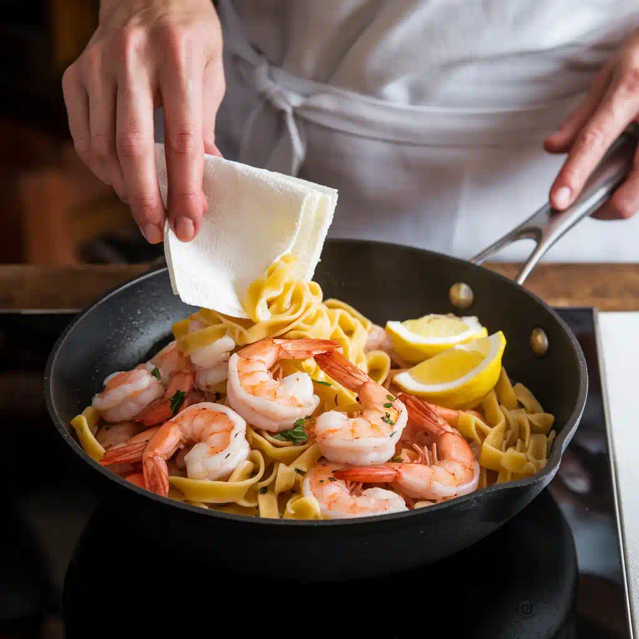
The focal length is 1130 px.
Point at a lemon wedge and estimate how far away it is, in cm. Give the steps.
Position in the image: (457, 373)
Edge pixels: (407, 392), (503, 354)
Size in pixels = sqrt((503 - 407)^2 + (392 - 354)^2) = 103 px
Real size ≈ 5.5 cm
Depth = focal length * real size / size in pixels = 1130 * 5.5 / 103 = 60.3 cm
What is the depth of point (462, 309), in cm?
66.6
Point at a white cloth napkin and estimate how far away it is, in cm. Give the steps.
Position in the image: (244, 231)
Edge pixels: (169, 273), (326, 186)
Size in pixels = sqrt((326 - 169)^2 + (273 - 186)^2) = 179 px
Real size ≈ 9.2 cm
Depth = focal length * real size / size in pixels = 1130 * 9.2 / 179 = 58.1 cm
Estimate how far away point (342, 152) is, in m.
0.763
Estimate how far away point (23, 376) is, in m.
0.655
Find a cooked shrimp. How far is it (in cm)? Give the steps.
Position in the image: (432, 463)
Edge pixels: (333, 475), (473, 455)
Size in pixels = sqrt((473 - 333)^2 + (475 - 455)^2) = 141 px
Real size ≈ 6.6 cm
Depth = focal length * real size / size in pixels = 1130 * 6.6 / 141 = 52.9 cm
